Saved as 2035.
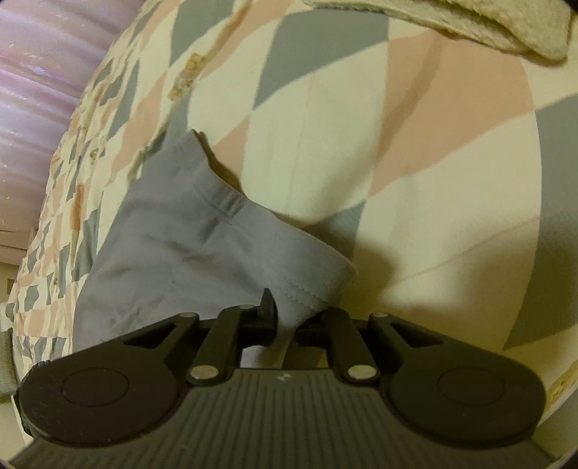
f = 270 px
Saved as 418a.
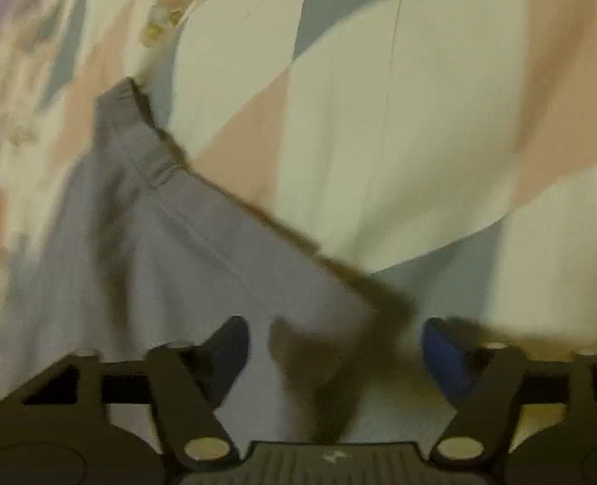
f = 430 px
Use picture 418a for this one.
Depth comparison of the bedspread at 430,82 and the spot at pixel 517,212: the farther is the bedspread at 430,82.
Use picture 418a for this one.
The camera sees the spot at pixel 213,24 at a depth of 26 cm.
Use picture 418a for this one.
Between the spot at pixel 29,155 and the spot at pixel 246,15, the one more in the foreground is the spot at pixel 246,15.
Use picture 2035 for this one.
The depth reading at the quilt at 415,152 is 16 cm.
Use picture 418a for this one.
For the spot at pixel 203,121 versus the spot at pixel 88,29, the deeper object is the spot at pixel 88,29.
